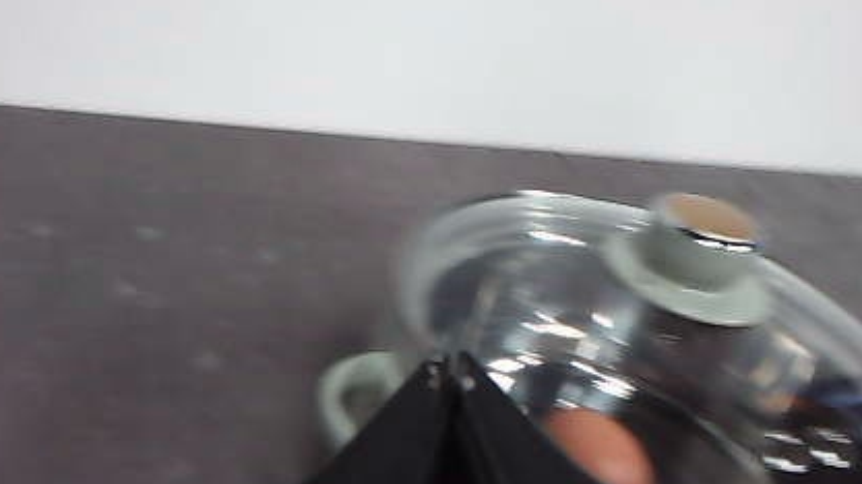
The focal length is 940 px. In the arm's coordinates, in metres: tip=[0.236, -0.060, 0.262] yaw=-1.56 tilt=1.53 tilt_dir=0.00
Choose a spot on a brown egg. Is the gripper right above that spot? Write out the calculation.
Brown egg: at (604, 451)
Where the gripper would land: below the image
Offset right in the image ~ 0.109 m
Offset up in the image ~ 0.224 m
Image right, in the arm's axes = (cos(yaw), sin(yaw)) = (cos(-1.56), sin(-1.56)) = (0.011, -1.000)
Image up, in the arm's axes = (-sin(yaw), cos(yaw)) = (1.000, 0.011)
Move = offset right * image right + offset up * image up = 0.109 * (0.011, -1.000) + 0.224 * (1.000, 0.011) = (0.225, -0.107) m
New position = tip + move = (0.236, -0.060) + (0.225, -0.107) = (0.461, -0.167) m
Distance to move = sqrt(0.225**2 + (-0.107)**2) = 0.249 m
Lined up (within 0.02 m)? 0.249 >= 0.02, so no
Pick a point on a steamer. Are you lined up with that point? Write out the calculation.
Steamer: at (362, 389)
Where the gripper would land: below the image
Offset right in the image ~ -0.002 m
Offset up in the image ~ 0.194 m
Image right, in the arm's axes = (cos(yaw), sin(yaw)) = (cos(-1.56), sin(-1.56)) = (0.011, -1.000)
Image up, in the arm's axes = (-sin(yaw), cos(yaw)) = (1.000, 0.011)
Move = offset right * image right + offset up * image up = -0.002 * (0.011, -1.000) + 0.194 * (1.000, 0.011) = (0.194, 0.004) m
New position = tip + move = (0.236, -0.060) + (0.194, 0.004) = (0.430, -0.056) m
Distance to move = sqrt(0.194**2 + 0.004**2) = 0.194 m
Lined up (within 0.02 m)? 0.194 >= 0.02, so no
